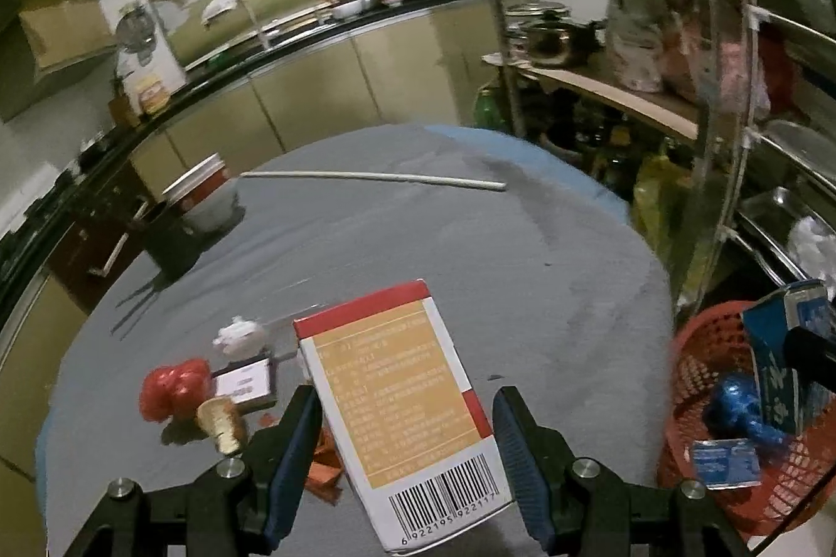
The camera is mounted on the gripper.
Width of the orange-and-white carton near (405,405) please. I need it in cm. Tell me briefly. Measured across, the orange-and-white carton near (405,405) comes to 5cm.
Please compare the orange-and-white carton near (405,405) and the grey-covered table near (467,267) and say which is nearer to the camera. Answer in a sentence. Of the two, the orange-and-white carton near (405,405) and the grey-covered table near (467,267), the one nearest the camera is the orange-and-white carton.
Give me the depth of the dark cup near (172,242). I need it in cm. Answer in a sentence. From the viewpoint of this photo, the dark cup near (172,242) is 51cm away.
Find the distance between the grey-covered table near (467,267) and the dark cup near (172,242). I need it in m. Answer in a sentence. Between the grey-covered table near (467,267) and the dark cup near (172,242), the distance is 0.44m.
